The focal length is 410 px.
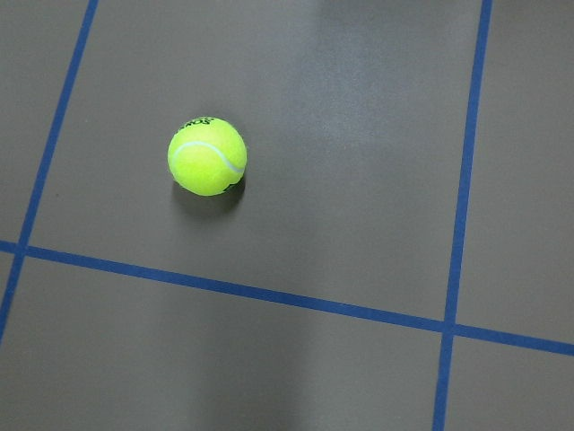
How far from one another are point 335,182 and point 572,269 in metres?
0.227

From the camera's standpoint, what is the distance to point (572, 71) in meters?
0.402

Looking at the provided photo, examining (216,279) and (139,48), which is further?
(139,48)

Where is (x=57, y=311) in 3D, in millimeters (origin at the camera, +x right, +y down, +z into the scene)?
(-213, 90, 384)

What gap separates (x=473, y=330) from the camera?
36.7 cm

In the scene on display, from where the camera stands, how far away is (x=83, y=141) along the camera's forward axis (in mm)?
411

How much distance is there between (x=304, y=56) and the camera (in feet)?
1.363

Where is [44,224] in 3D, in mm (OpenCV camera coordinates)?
(-234, 10, 398)

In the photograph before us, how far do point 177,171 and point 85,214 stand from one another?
4.64 inches

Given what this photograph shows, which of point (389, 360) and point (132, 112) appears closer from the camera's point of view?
point (389, 360)

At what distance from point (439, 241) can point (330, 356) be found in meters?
0.143

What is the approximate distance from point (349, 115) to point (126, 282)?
265 mm

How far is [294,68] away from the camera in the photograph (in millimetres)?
414

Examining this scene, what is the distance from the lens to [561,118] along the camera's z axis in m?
0.395

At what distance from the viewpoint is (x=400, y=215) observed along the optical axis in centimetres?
38.6

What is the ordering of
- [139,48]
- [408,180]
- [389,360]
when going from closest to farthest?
[389,360] < [408,180] < [139,48]

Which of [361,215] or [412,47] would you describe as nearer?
[361,215]

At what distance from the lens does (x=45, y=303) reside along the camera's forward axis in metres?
0.386

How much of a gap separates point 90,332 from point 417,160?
1.131 ft

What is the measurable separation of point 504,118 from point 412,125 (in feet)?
0.290

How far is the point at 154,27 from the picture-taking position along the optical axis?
0.428 metres

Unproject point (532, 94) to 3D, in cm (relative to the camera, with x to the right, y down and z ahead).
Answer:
(23.7, -11.5, 39.9)

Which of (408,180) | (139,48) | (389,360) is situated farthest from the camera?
(139,48)
